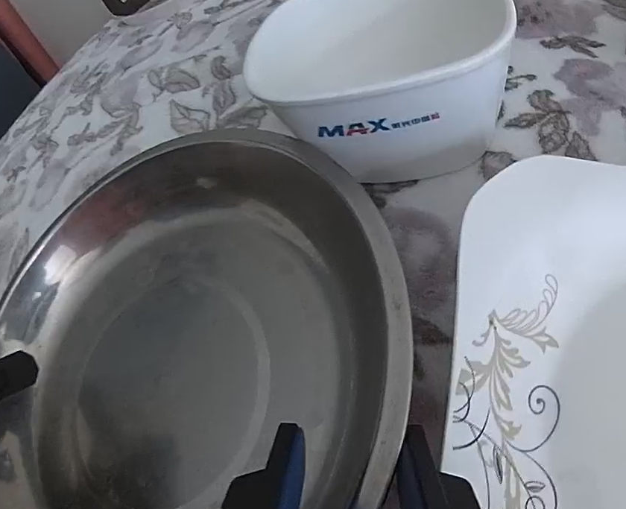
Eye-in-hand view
Distance to the spot at (223,249) exceeds distance to the spot at (451,253) by how much? Give it in centimetres. 4.2
distance from camera to the white bowl marked MAX located at (381,68)? Give it in centimetres. 23.6
I'd like the distance from the camera to the spot at (9,109). Give it in centimetres. 114.0
